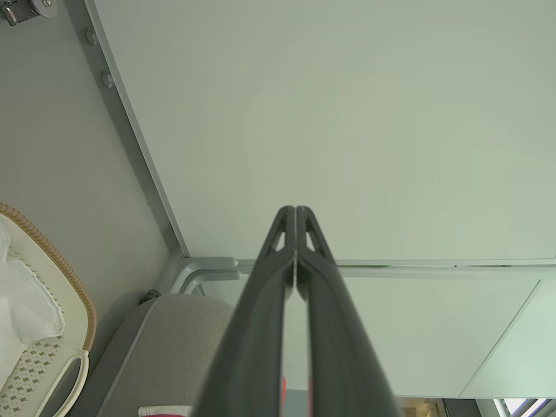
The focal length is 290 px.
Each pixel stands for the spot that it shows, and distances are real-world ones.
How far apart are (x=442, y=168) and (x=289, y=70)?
422mm

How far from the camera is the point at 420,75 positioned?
0.530 meters

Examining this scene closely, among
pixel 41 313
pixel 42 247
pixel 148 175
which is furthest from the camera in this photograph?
pixel 148 175

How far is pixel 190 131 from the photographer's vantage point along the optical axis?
26.36 inches

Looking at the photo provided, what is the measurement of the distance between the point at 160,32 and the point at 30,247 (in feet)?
1.451

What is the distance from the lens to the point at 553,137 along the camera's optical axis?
56.6 centimetres

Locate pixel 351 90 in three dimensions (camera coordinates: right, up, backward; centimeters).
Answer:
(15.2, 24.3, -56.9)

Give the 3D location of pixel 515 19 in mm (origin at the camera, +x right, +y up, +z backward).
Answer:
(415, 330, -451)

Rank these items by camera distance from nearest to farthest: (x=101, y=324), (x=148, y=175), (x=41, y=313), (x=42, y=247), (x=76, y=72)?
(x=42, y=247), (x=41, y=313), (x=76, y=72), (x=101, y=324), (x=148, y=175)

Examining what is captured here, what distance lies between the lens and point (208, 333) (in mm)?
622

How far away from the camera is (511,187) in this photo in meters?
0.659

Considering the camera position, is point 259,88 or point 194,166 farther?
point 194,166

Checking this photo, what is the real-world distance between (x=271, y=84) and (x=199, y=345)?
0.564 meters

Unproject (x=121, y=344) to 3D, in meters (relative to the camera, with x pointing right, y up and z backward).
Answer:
(-0.336, -0.294, -0.621)

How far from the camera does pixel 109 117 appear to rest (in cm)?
68.7

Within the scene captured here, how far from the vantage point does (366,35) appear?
0.503 metres

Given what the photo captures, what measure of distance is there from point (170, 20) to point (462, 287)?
3.552 feet

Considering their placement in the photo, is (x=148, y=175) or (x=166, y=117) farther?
(x=148, y=175)

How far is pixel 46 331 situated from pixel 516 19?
93.7cm

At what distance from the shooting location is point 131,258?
77.6 centimetres

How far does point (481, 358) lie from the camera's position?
1148 mm

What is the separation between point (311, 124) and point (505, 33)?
0.386 meters

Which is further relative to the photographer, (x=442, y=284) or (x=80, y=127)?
(x=442, y=284)
